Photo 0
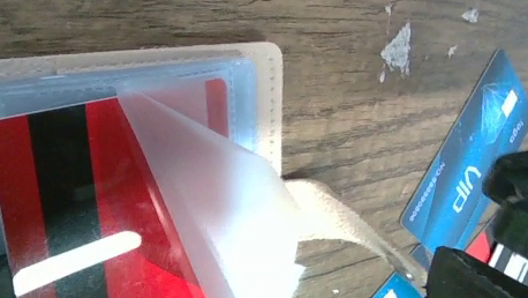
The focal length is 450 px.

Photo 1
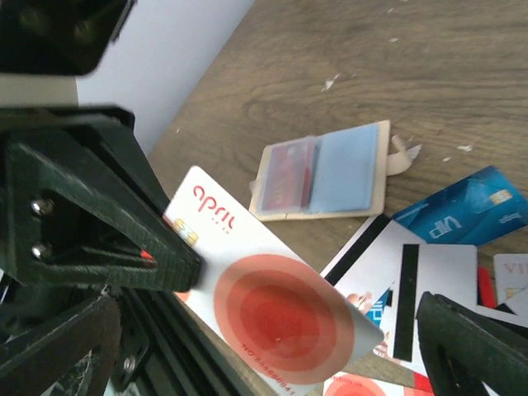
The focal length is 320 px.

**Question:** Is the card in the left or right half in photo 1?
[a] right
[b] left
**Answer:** a

